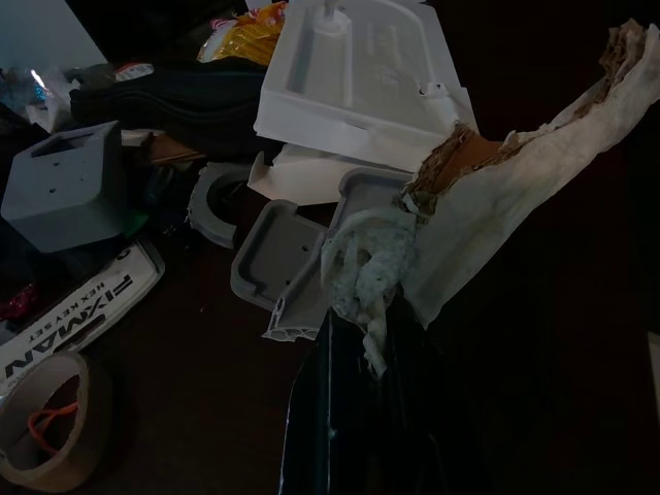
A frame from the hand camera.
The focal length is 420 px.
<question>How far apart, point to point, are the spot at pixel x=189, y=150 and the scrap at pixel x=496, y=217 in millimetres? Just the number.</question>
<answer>213</answer>
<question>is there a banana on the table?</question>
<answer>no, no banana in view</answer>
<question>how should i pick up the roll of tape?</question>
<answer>grip it by the rim and keep it level so the orange stringy bit inside doesn't fall out.</answer>
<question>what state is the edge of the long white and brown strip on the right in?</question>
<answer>torn and ragged</answer>
